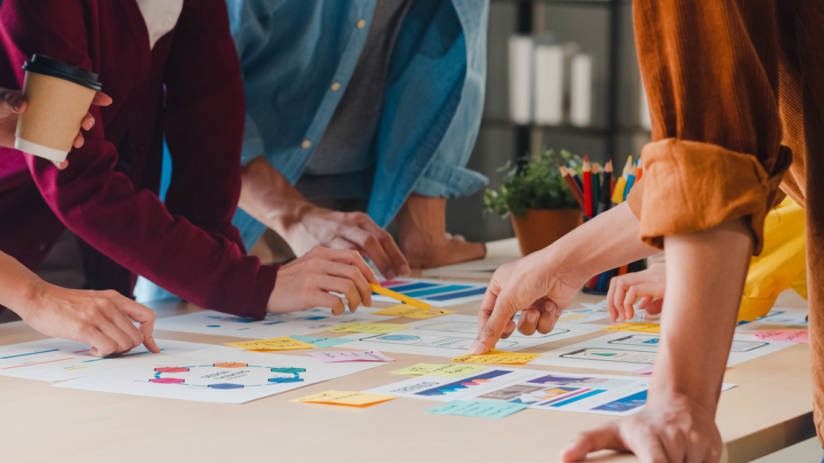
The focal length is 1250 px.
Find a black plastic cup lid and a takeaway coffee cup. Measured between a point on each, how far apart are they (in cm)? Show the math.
Black plastic cup lid: at (63, 72), depth ≈ 128.0 cm
Takeaway coffee cup: at (53, 106), depth ≈ 128.8 cm
Offset across the image ≈ 3.6 cm
Depth offset = 128.8 - 128.0 = 0.8 cm
Straight-line distance = sqrt(offset across the image^2 + depth offset^2) = sqrt(3.6^2 + 0.8^2) = 3.7 cm
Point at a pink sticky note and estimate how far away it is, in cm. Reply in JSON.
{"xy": [349, 356], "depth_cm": 125.9}
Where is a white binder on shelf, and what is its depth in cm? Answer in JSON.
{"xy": [520, 78], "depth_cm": 450.0}
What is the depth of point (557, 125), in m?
4.739
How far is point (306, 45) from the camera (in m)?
1.999
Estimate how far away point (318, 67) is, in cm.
206.1
